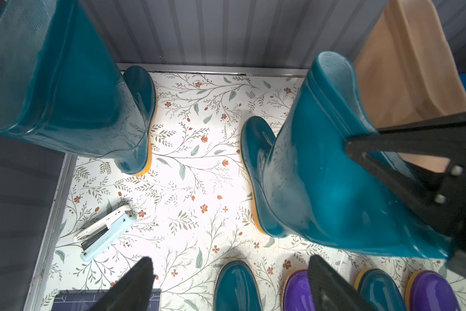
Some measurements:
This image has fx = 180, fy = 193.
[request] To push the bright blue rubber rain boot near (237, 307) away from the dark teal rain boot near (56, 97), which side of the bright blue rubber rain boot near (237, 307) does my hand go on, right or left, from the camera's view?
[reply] Left
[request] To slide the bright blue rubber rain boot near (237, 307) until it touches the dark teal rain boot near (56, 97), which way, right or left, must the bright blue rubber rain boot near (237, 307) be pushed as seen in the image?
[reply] Left
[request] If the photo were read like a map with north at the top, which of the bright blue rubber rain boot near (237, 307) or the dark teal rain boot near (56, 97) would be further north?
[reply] The dark teal rain boot
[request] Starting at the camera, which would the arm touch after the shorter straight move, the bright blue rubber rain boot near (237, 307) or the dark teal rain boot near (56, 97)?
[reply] The dark teal rain boot
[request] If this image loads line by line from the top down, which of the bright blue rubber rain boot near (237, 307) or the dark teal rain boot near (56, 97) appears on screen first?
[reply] The dark teal rain boot
